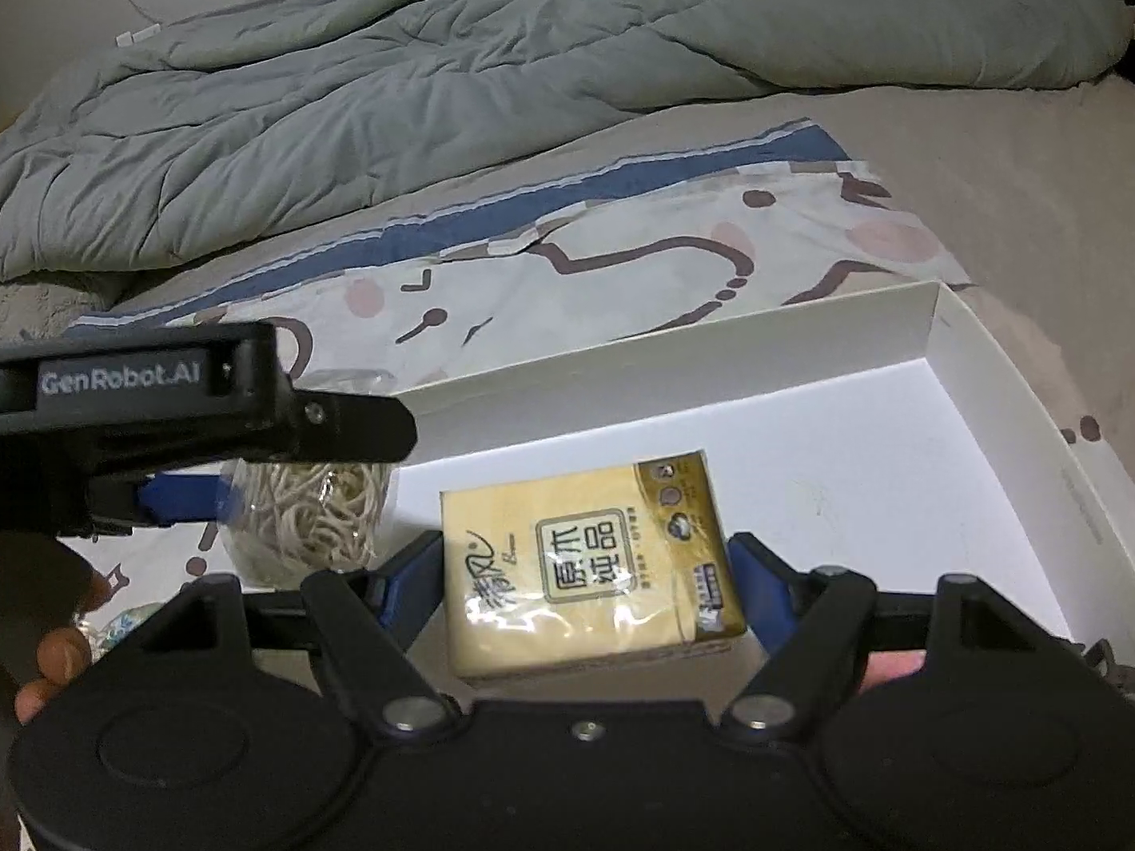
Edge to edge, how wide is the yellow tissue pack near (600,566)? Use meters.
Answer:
about 0.060 meters
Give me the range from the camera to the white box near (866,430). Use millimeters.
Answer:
about 263 millimeters
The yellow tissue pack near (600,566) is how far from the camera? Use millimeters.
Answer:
about 122 millimeters
